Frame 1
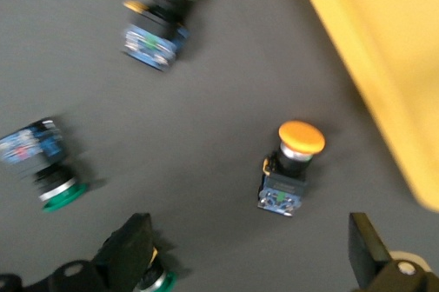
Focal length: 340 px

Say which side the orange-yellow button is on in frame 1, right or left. right
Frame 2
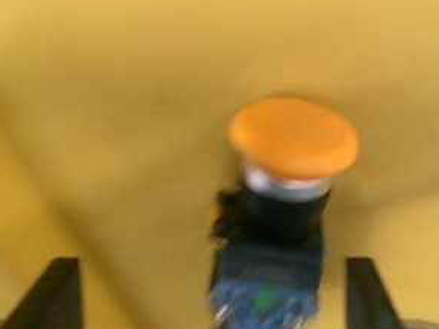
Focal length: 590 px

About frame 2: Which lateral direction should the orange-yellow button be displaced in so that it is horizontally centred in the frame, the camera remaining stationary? left
